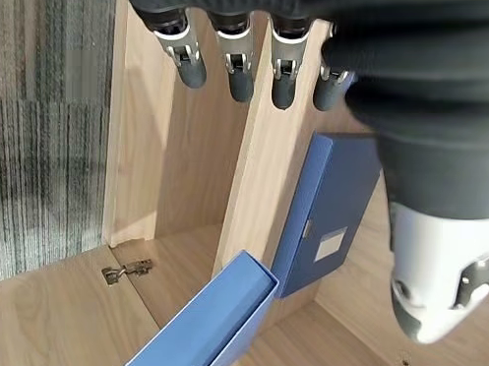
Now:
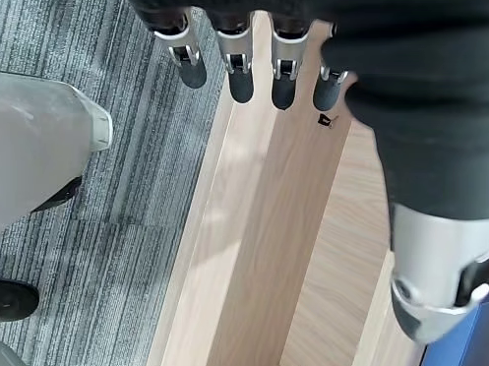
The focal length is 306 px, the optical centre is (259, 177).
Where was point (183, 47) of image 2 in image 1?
on the gripper
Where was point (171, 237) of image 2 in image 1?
[98, 115]
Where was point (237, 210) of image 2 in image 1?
[159, 84]
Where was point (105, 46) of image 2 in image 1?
out of view
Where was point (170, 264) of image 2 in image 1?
[104, 140]
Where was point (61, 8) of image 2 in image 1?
out of view
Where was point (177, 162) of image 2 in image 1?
[86, 35]
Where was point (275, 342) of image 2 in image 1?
[219, 205]
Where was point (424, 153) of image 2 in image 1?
on the gripper
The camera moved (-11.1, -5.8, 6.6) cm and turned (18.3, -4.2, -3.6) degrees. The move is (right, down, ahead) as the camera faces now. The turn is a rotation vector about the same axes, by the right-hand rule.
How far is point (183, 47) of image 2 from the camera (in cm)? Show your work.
In image 1: it moves with the camera, so can't triangulate
Depth: about 14.0 cm
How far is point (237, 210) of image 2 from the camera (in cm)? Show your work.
In image 1: (159, 84)
Lens distortion: small
With the camera's turn undone = (159, 84) rotated by (-18.3, 4.2, 3.6) degrees = (190, 180)
Parallax in x = 190 - 237 = -47 px
Pixels from centre = 190 - 259 = -69 px
Depth = (focal length * move right - pixels from centre * move ahead) / parallax = (306 * (-11.1) - (-69) * 6.6) / (-47) = (-3396.6 - (-455.4)) / (-47) = -2941.2 / (-47) = 62.6 cm
